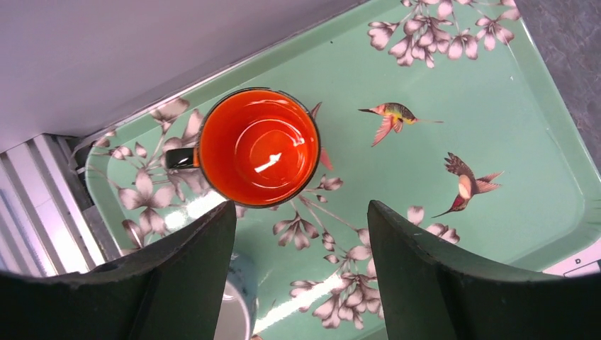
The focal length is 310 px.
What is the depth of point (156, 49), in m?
0.247
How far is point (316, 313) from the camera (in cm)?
30.6
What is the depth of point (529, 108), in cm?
30.7
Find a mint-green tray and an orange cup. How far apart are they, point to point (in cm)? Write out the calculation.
Mint-green tray: pixel (495, 142), depth ~ 30.7 cm
Orange cup: pixel (257, 146), depth ~ 29.8 cm
Offset in the image plane ~ 23.8 cm
Depth offset = 30.7 - 29.8 = 0.9 cm
Distance = sqrt(offset in the image plane**2 + depth offset**2) = sqrt(23.8**2 + 0.9**2) = 23.8 cm
